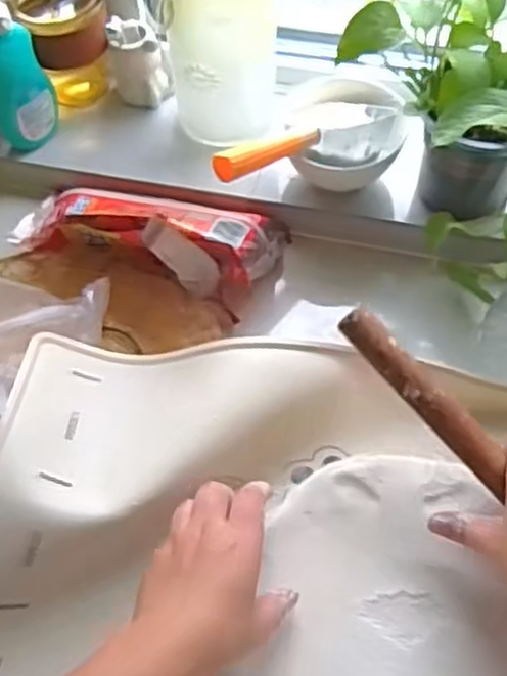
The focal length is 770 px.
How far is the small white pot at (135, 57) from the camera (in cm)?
75.6
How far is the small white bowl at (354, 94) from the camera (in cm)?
68.5
